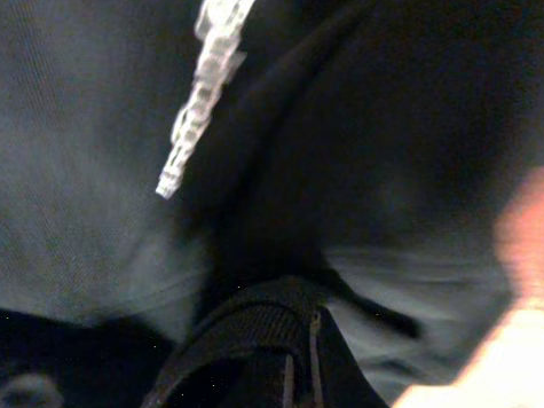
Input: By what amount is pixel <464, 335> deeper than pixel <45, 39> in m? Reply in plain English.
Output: The range offset of pixel <464, 335> beyond pixel <45, 39> is 0.062m.
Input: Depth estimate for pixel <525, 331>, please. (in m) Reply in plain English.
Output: From where the picture was taken, pixel <525, 331> is about 0.204m away.
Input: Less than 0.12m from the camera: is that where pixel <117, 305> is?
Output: No.
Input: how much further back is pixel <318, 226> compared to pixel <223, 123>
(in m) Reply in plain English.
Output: How much farther pixel <318, 226> is than pixel <223, 123> from the camera: 0.024m.
